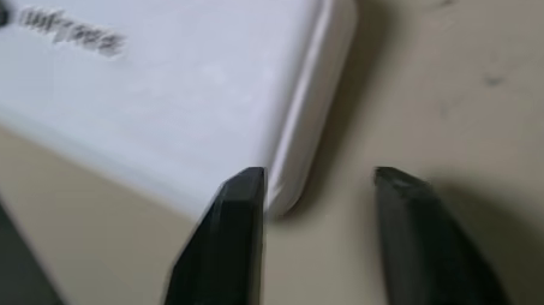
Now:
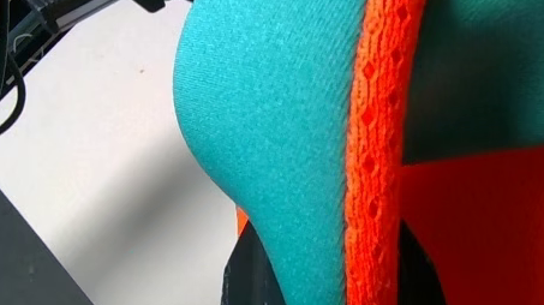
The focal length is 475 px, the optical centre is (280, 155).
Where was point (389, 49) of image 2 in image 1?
out of view
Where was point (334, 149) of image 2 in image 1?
moved
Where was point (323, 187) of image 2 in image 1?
moved
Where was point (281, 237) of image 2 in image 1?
moved
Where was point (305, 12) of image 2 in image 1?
out of view
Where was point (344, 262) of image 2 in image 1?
moved
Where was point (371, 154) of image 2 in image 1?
moved
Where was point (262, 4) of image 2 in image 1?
out of view
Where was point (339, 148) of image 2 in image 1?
moved
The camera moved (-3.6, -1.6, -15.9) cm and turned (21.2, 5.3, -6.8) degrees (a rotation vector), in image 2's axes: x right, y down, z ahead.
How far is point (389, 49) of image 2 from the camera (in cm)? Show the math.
Same point in image 1: out of view, so can't triangulate
Depth by eye ≈ 6.7 cm
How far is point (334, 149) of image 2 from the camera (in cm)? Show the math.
Same point in image 1: it moved, so can't triangulate
Depth by eye ≈ 7.0 cm
